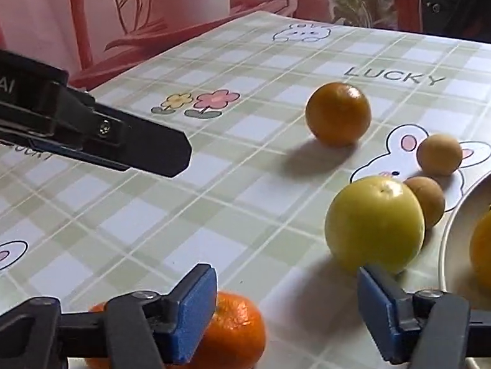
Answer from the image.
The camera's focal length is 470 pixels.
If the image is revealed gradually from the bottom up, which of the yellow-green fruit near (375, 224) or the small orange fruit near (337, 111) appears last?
The small orange fruit.

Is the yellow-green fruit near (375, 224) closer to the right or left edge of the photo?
Right.

